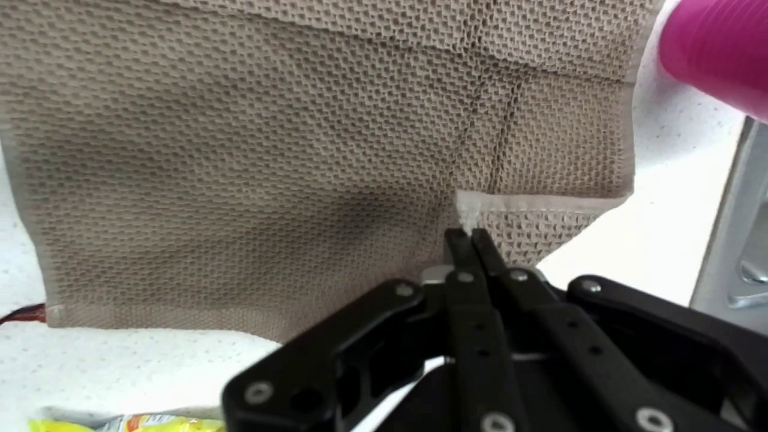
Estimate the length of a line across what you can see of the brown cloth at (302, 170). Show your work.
Physical size ≈ 36.5 cm
Opposite edges: (9, 170), (633, 170)
Size in pixels = 633 - 9 = 624 px
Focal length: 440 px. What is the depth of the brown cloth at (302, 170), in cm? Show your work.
Depth = focal length · physical size / size in pixels = 440 · 36.5 / 624 = 25.7 cm
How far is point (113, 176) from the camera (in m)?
0.230
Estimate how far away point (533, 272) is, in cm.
12.8
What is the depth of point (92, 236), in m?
0.242
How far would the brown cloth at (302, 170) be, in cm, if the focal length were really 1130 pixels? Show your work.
Depth = focal length · physical size / size in pixels = 1130 · 36.5 / 624 = 66.1 cm
